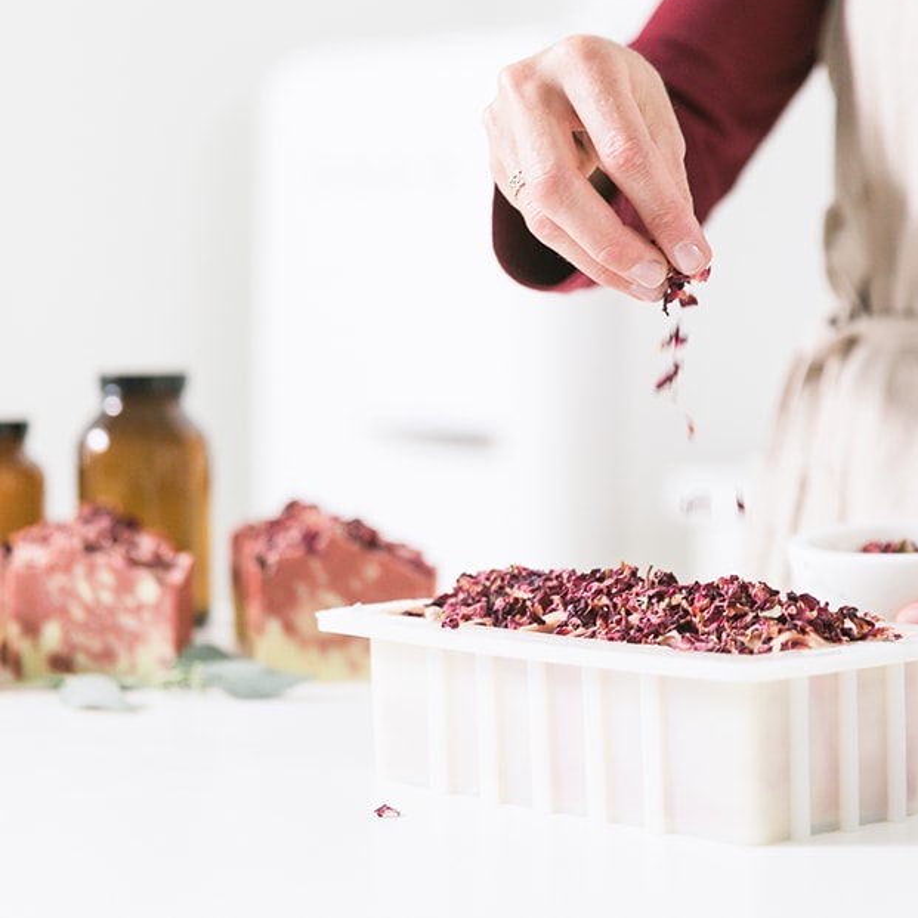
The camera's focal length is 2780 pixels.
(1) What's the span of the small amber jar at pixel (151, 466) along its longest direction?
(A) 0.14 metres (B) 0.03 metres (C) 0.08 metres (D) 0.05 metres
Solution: (A)
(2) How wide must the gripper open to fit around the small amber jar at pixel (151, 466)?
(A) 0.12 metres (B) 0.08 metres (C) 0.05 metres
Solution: (B)
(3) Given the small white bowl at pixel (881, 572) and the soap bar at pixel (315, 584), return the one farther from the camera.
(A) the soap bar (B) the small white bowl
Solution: (A)
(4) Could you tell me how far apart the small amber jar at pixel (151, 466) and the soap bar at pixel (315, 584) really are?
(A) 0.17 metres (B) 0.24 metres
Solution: (A)
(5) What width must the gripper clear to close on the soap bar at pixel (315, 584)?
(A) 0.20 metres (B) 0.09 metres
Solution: (B)
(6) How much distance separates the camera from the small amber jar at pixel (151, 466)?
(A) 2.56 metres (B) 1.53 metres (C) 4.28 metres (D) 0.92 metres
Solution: (B)
